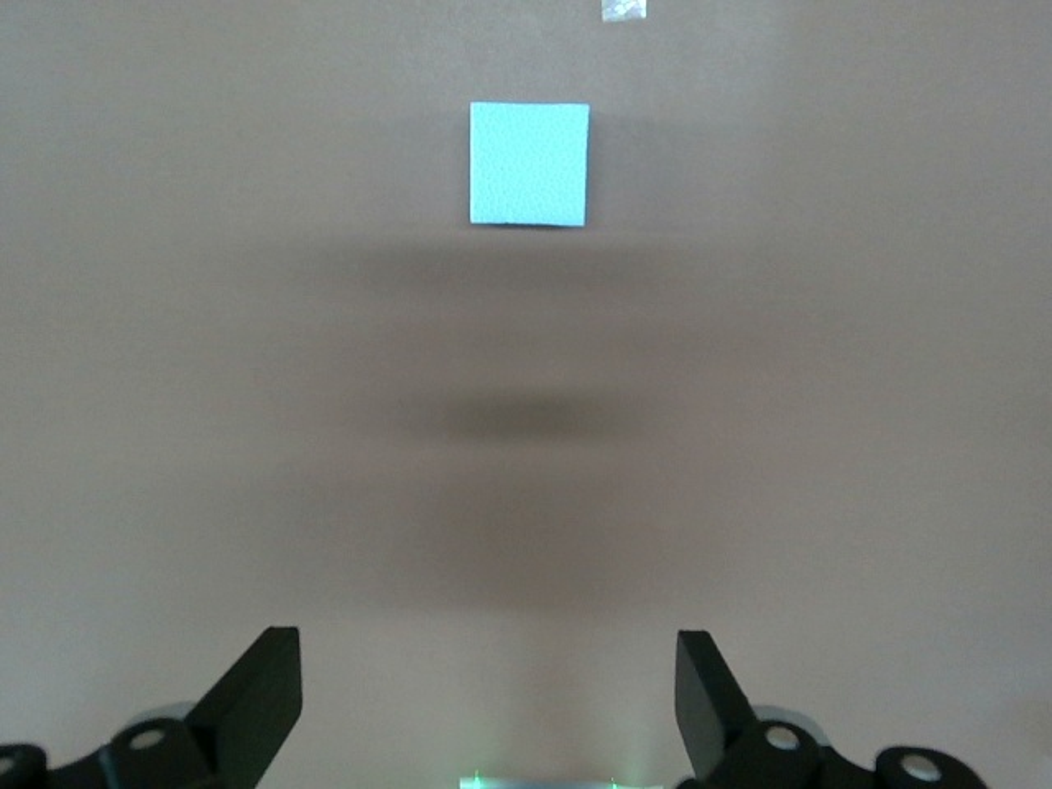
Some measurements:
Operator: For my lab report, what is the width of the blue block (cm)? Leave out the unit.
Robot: 6.0
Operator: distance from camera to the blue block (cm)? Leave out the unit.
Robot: 33.0
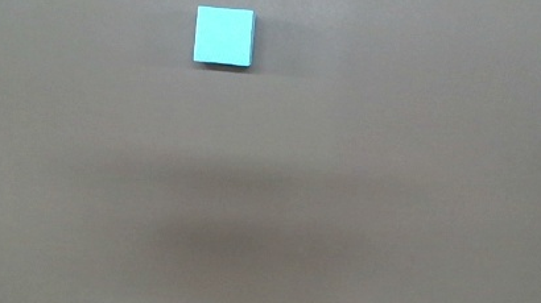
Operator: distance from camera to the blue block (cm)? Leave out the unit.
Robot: 55.5
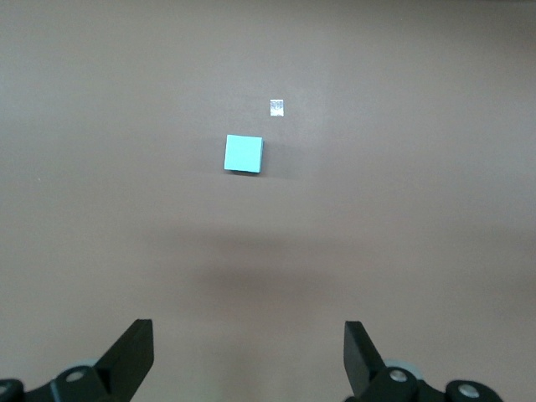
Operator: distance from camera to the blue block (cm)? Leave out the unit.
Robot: 56.0
